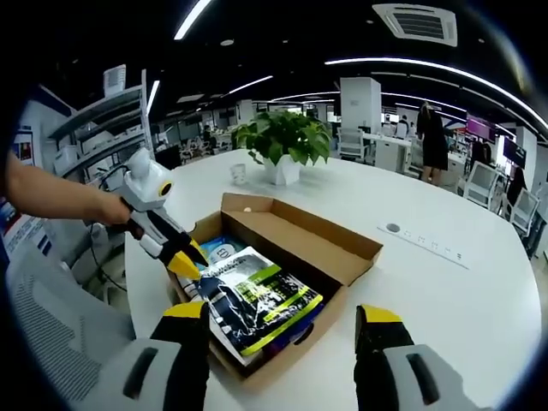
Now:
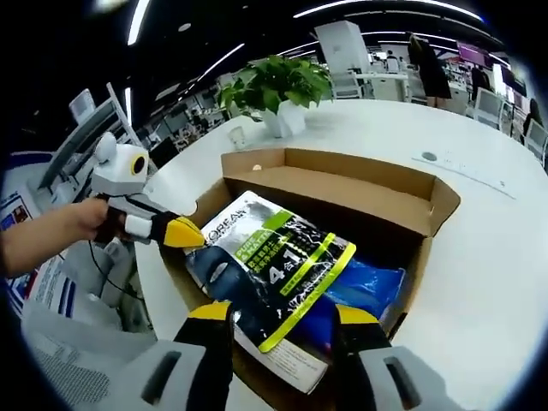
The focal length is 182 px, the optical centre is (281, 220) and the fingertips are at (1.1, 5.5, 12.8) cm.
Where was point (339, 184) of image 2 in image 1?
[305, 239]
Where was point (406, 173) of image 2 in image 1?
[359, 240]
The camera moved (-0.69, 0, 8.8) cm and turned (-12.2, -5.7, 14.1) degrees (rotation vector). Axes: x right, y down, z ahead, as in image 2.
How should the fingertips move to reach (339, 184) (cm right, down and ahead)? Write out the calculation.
Match in image 1: (305, 239)
Lens distortion: too large to triangulate
Depth by eye ≈ 25.0 cm
Right of the camera ≈ 8.4 cm
Down from the camera ≈ -5.2 cm
Offset = (right, down, depth) − fingertips = (8.4, -5.2, 25.0) − (1.1, 5.5, 12.8) = (7.3, -10.7, 12.2) cm
Between the fingers? no
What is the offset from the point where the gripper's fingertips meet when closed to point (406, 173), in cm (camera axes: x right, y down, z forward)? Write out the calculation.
Match in image 1: (359, 240)
Lens distortion: too large to triangulate
Depth by eye ≈ 21.8 cm
Right of the camera ≈ 18.7 cm
Down from the camera ≈ -7.0 cm
Offset = (right, down, depth) − fingertips = (18.7, -7.0, 21.8) − (1.1, 5.5, 12.8) = (17.6, -12.5, 9.0) cm
Between the fingers? no
